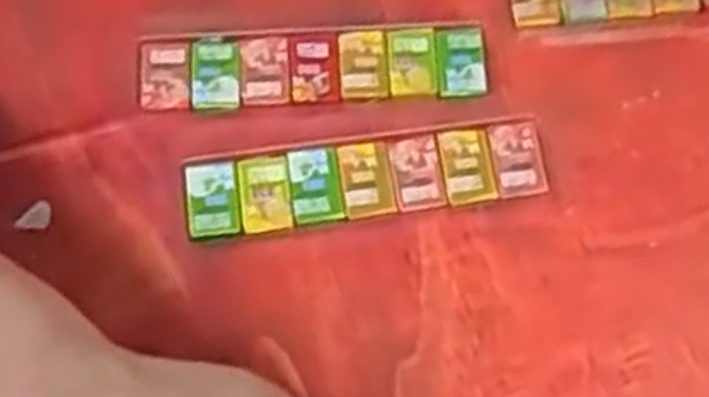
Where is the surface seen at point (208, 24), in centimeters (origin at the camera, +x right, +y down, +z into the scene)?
(-5.1, -6.1, 37.7)

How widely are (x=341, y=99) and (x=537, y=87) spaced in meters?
0.07

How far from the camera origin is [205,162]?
35.8cm

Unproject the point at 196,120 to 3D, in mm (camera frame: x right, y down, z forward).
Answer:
(-54, -27, 368)

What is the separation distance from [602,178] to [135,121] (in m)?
0.16

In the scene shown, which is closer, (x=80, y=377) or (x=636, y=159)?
(x=80, y=377)

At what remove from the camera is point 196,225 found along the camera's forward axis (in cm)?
35.1

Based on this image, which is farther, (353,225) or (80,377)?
(353,225)

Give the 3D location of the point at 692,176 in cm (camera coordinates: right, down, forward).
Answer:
(11.7, -0.8, 36.8)

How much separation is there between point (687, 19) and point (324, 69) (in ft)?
0.43

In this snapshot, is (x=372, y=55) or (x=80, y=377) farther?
(x=372, y=55)

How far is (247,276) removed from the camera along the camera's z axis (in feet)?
1.15

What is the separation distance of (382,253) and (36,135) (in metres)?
0.13

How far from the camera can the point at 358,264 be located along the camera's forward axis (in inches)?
13.85

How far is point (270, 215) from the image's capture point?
352 millimetres

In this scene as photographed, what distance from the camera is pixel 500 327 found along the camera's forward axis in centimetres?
34.7

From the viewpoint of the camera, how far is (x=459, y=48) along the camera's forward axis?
373 mm

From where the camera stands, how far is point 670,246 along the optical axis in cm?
35.9

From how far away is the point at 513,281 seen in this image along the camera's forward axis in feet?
1.16

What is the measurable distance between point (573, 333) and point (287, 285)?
94 mm

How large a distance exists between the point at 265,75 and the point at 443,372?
0.386 ft
